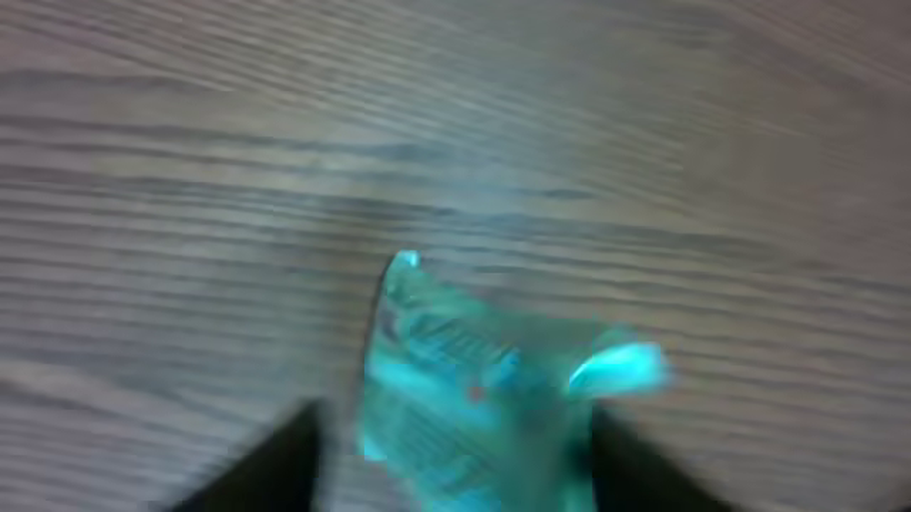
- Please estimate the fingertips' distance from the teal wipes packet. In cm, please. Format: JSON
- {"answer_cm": 9.7}
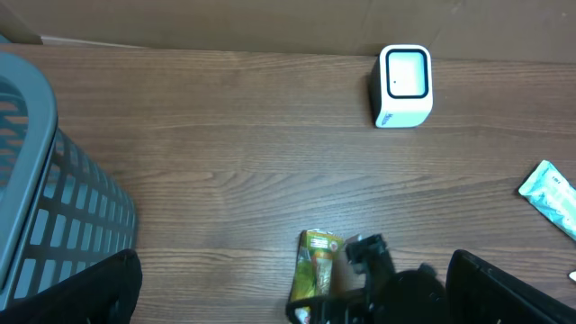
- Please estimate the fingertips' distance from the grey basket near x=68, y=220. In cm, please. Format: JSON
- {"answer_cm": 25.7}
